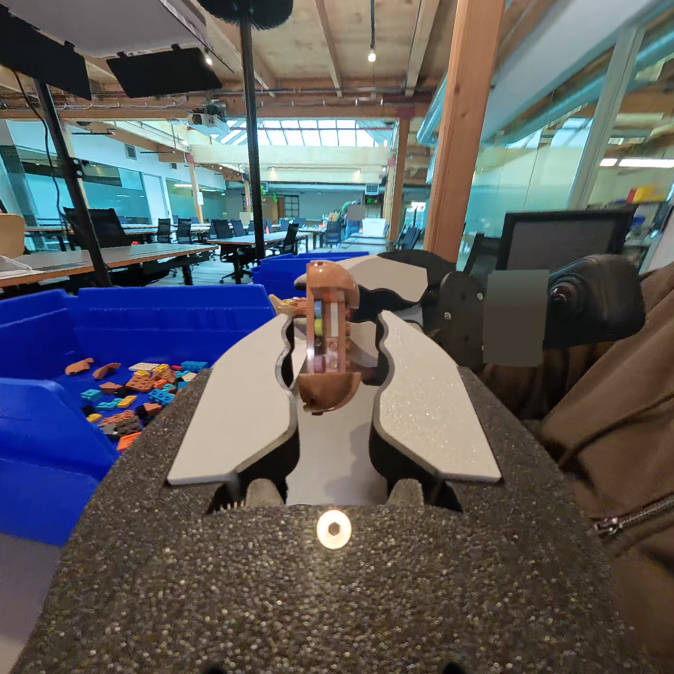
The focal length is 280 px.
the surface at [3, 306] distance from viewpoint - 0.308 m
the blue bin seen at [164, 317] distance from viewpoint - 0.340 m
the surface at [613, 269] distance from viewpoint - 0.138 m
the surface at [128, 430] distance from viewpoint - 0.238 m
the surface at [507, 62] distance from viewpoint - 3.898 m
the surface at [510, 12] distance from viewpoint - 3.392 m
